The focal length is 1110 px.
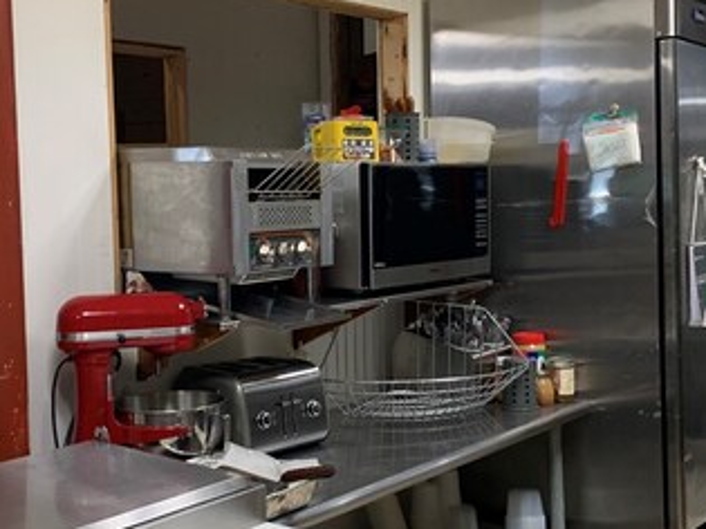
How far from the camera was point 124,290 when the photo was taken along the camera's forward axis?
267 cm

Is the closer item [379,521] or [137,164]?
[137,164]

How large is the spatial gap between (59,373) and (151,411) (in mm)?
285

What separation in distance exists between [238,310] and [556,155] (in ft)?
4.01

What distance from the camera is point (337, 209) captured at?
2866 mm

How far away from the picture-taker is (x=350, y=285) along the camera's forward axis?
285 centimetres

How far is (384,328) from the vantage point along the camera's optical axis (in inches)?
142

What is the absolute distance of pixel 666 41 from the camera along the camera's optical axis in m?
3.12

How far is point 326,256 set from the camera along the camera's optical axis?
2.68m

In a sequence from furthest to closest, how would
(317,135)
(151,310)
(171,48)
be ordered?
(171,48) → (317,135) → (151,310)

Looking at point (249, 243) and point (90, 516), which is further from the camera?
point (249, 243)

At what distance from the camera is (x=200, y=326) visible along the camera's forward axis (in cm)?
252

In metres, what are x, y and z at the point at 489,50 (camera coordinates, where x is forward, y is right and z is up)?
(3.51, 0.43, 0.67)

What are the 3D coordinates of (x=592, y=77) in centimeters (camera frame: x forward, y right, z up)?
(326, 70, 55)

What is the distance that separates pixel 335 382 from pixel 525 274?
28.1 inches

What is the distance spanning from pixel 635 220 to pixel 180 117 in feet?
6.78

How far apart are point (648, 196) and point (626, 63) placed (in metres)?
0.38

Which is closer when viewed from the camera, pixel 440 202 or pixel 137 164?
pixel 137 164

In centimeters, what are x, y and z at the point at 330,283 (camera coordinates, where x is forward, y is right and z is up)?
(290, -6, -5)

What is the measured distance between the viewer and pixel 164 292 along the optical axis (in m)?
2.55

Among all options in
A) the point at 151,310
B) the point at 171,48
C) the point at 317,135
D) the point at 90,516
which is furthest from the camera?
the point at 171,48

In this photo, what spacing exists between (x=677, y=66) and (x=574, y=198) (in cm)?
48

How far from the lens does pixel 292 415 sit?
2.63 meters
